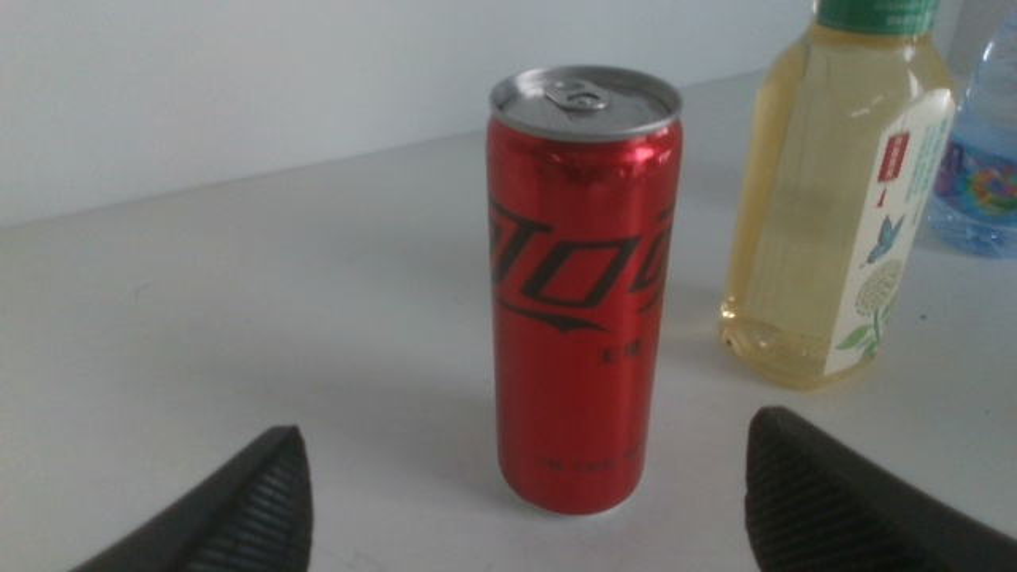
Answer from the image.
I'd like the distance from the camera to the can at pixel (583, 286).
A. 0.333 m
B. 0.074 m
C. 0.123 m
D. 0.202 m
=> D
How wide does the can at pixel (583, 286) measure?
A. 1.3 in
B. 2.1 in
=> B
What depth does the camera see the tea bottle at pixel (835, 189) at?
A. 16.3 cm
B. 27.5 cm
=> B
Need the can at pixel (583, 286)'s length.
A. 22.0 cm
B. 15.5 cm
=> B
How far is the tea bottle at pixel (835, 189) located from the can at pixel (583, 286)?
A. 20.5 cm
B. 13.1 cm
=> B
